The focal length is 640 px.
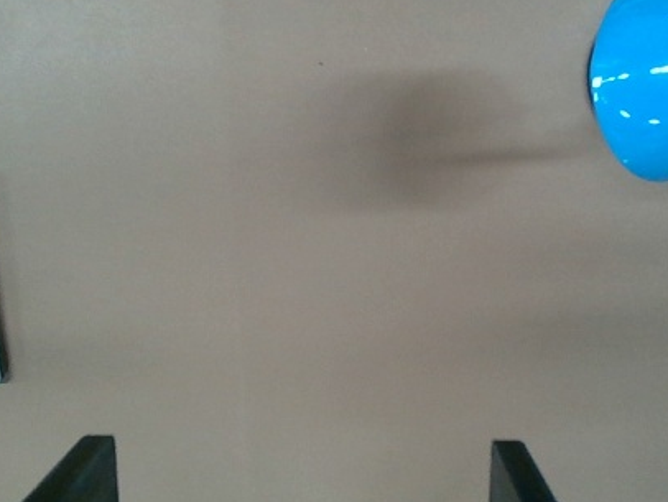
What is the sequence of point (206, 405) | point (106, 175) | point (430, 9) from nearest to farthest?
point (430, 9)
point (106, 175)
point (206, 405)

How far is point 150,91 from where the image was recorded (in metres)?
0.575

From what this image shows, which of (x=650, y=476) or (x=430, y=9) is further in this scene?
(x=650, y=476)

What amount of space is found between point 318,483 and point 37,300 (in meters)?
0.333

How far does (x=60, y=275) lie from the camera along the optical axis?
0.616 m

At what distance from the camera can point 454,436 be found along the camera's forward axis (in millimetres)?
649

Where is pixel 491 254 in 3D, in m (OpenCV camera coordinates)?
(0.150, 0.003, 0.605)

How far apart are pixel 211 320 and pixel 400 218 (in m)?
0.208

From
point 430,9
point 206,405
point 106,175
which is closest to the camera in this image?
point 430,9

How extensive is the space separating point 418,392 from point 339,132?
0.268m

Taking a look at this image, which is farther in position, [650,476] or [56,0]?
[650,476]

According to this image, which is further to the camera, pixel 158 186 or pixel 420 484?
pixel 420 484

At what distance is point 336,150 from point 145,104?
0.179m

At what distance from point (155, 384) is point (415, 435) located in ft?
0.868

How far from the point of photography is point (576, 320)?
619mm

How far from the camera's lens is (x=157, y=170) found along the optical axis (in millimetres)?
592

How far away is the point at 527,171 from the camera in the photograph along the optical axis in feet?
1.926

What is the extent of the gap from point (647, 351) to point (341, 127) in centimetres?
37.4

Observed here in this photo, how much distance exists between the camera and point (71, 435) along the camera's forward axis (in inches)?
25.77

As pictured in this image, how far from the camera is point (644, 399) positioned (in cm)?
63.7

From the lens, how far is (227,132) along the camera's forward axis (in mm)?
583

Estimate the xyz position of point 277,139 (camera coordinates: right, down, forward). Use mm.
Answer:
(-52, -103, 584)

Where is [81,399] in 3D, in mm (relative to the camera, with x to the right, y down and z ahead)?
(-251, 147, 645)
